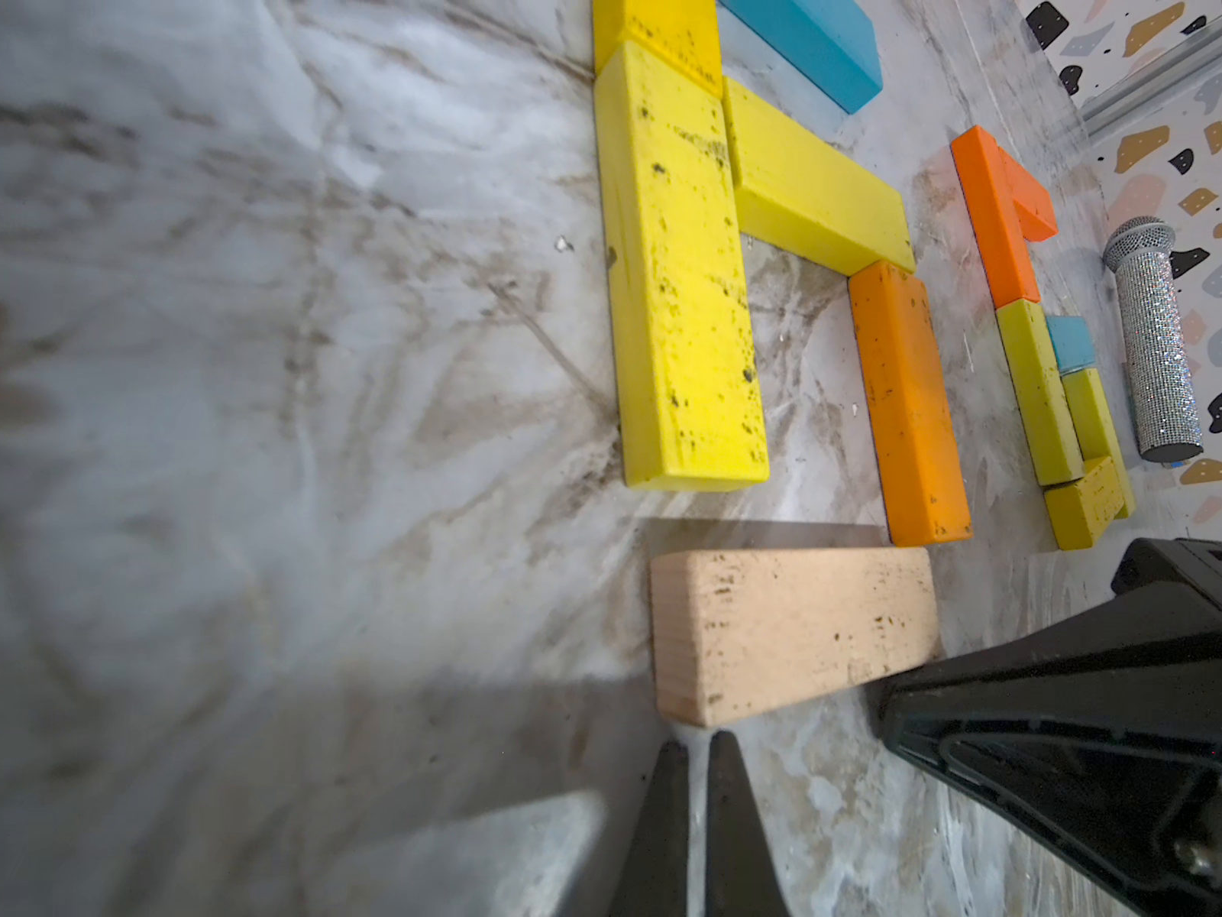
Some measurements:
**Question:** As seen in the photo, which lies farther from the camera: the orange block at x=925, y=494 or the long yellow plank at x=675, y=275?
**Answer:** The orange block lies farther out.

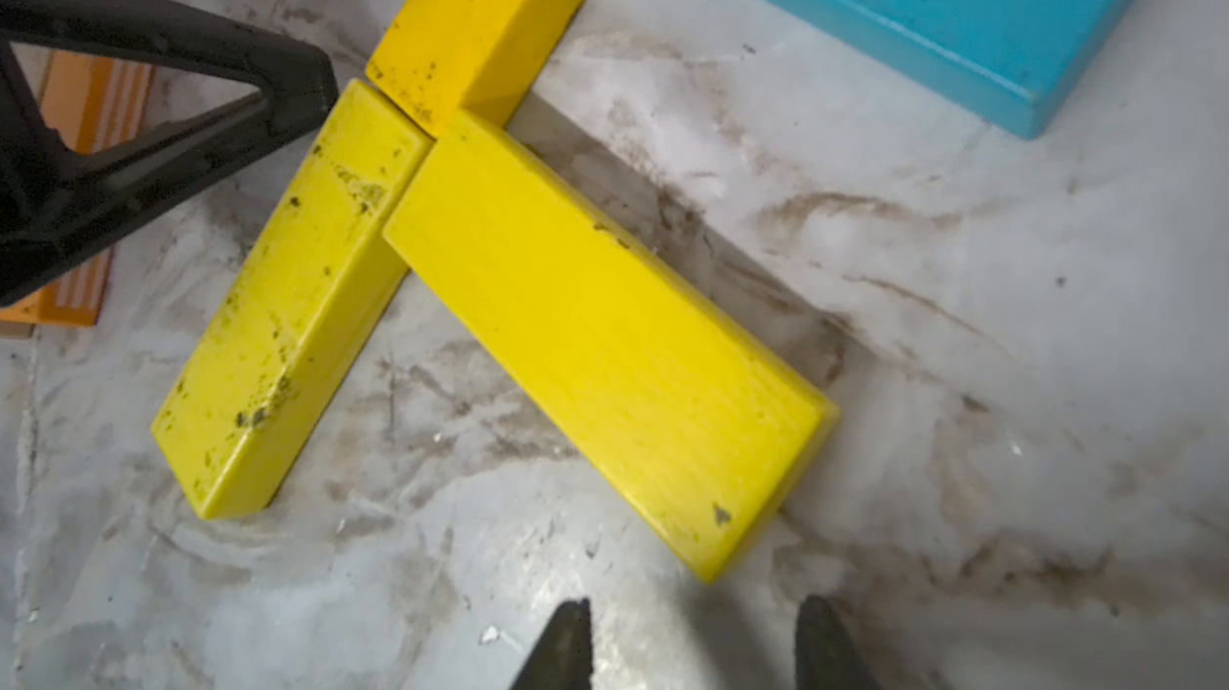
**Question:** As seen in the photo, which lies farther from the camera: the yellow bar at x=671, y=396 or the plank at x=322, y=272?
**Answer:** The plank lies farther out.

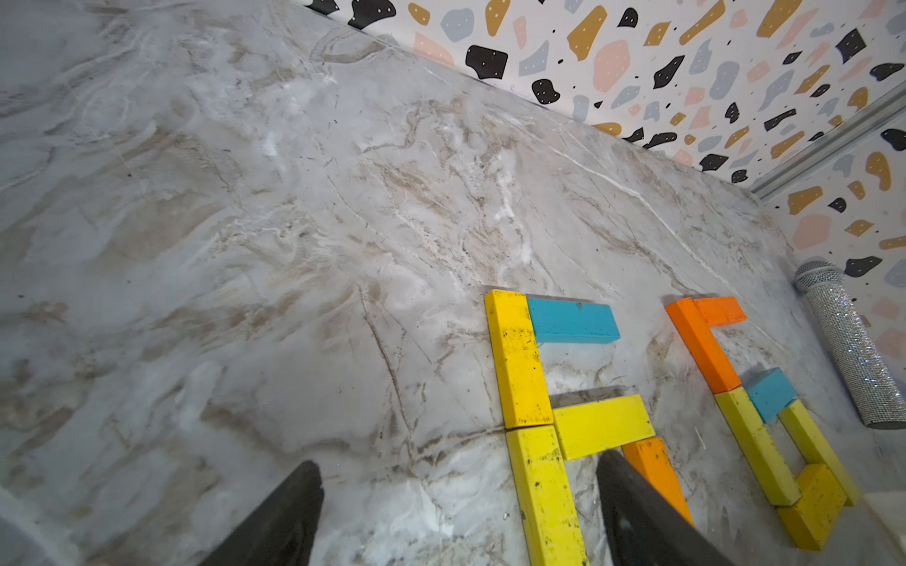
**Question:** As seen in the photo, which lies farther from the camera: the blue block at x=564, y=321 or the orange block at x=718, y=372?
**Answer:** The orange block lies farther out.

